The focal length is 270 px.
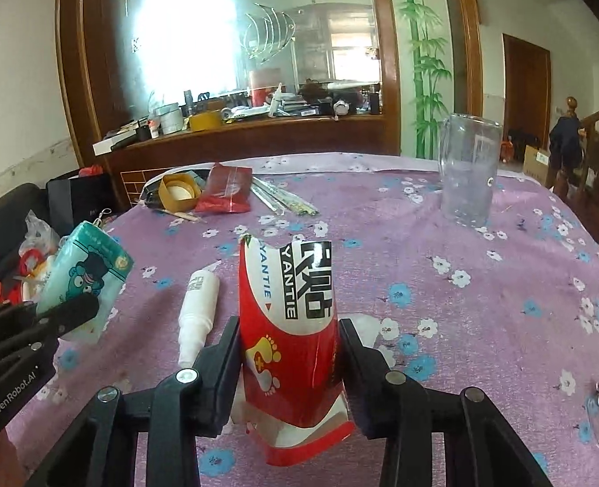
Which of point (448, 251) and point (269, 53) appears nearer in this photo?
point (448, 251)

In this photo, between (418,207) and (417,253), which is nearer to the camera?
(417,253)

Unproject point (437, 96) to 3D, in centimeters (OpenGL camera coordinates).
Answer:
(45.6, 48.3, -71.4)

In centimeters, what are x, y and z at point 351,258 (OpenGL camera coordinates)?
(5.7, -1.6, -29.6)

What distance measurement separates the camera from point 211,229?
375 mm

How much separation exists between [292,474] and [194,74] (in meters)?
1.175

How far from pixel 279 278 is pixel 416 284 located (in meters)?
0.204

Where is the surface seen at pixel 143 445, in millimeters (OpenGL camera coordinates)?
(-99, -129, -116)

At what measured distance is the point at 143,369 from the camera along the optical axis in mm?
185

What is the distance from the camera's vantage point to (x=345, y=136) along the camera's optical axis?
2.325 ft

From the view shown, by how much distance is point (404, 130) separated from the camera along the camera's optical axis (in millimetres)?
814

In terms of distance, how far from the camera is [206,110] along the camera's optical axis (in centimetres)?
84.2

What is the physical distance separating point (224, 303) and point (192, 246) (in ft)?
0.431

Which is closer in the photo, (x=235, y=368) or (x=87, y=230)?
(x=235, y=368)

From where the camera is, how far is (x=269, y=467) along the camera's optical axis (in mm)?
123

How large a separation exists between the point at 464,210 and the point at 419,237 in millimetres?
97

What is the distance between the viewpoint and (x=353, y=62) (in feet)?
2.432

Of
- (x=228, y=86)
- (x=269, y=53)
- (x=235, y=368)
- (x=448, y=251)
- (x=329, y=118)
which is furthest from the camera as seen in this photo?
(x=228, y=86)

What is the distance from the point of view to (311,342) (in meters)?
0.084

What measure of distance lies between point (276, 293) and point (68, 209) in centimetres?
127.0

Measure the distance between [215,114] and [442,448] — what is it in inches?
36.44

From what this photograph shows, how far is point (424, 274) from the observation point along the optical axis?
0.860 ft

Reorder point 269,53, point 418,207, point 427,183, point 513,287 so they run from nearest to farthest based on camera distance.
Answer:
1. point 513,287
2. point 418,207
3. point 427,183
4. point 269,53
